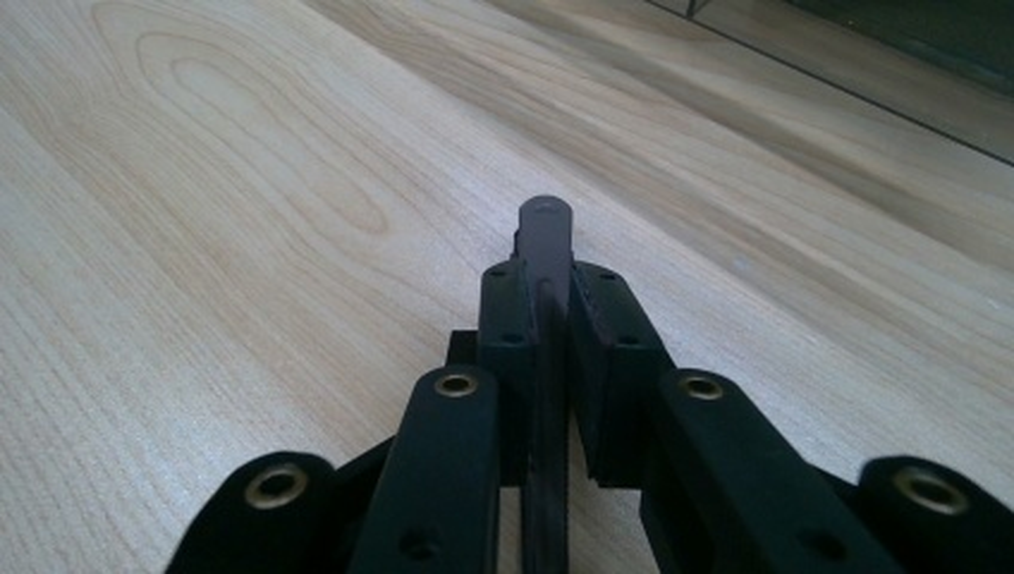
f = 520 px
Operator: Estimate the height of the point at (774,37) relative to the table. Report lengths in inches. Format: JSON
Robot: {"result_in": 0.0}
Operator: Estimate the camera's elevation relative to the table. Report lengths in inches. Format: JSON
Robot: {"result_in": 4.2}
